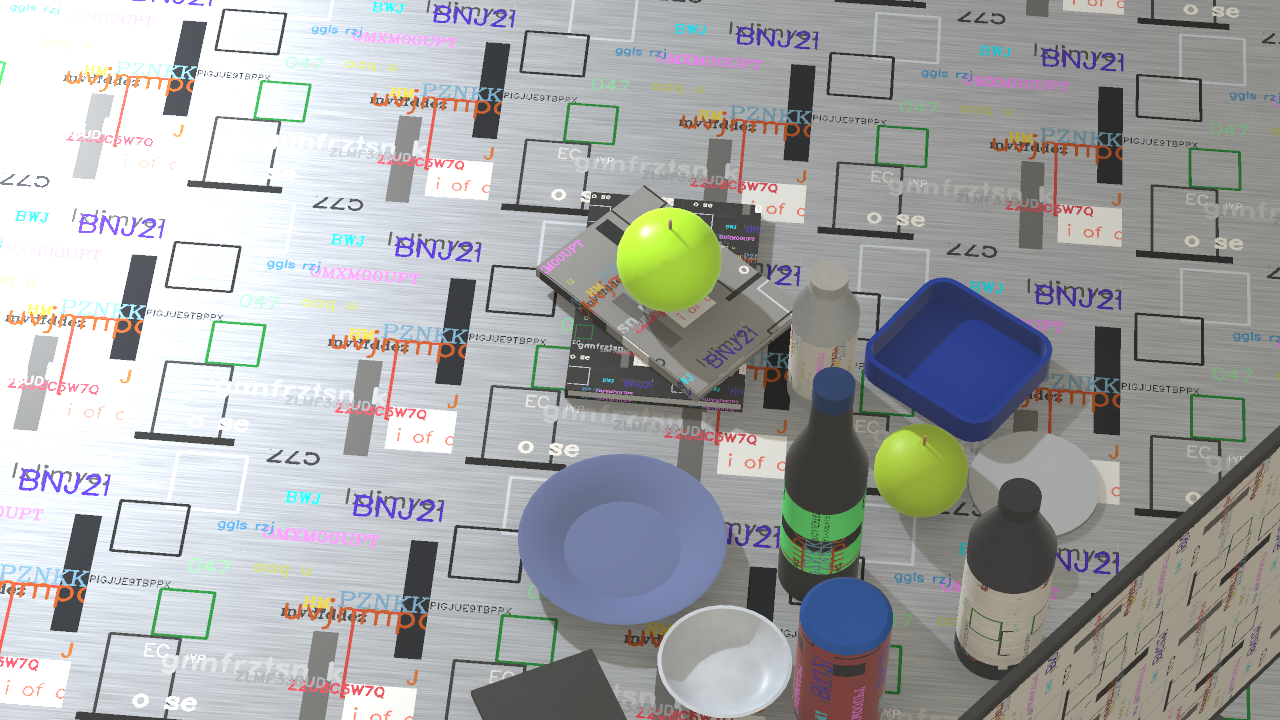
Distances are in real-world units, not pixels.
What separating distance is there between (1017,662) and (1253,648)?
0.198 m

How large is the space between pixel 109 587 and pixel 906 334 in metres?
0.651

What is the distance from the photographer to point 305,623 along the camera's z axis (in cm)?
279.2

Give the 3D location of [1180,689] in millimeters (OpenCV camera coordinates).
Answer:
(365, 222, 2551)

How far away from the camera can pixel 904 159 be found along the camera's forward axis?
3.079 meters

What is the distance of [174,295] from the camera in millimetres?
2981

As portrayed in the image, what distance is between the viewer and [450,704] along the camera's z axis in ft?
9.022

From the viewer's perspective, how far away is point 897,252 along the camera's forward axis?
3018mm

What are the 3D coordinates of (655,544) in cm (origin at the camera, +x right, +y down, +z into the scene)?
(1.2, 13.8, 283.5)

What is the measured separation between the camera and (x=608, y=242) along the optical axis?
117.80 inches

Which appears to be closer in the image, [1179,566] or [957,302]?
[1179,566]

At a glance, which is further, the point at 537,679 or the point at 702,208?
the point at 702,208

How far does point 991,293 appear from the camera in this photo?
9.821ft

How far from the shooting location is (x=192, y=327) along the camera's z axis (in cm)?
296.2

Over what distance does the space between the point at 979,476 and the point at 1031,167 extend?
12.62 inches

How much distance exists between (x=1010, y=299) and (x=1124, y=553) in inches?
10.02

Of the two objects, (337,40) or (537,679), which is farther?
(337,40)
